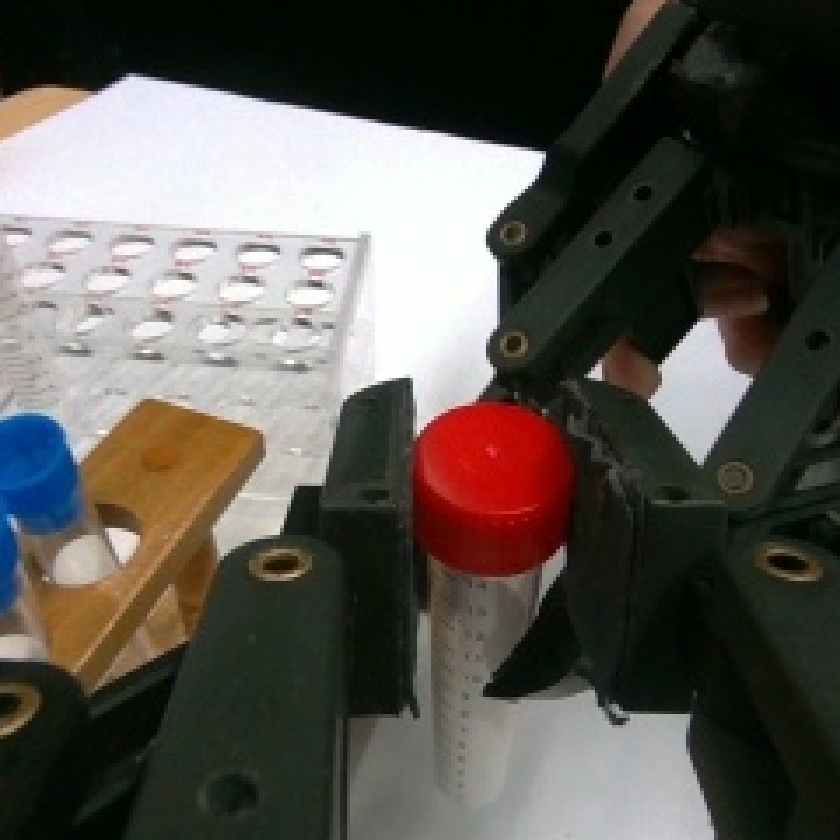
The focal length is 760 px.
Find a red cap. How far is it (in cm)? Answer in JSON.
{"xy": [491, 470], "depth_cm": 10.4}
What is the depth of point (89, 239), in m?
0.290
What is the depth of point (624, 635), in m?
0.078
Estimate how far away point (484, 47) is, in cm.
91.7
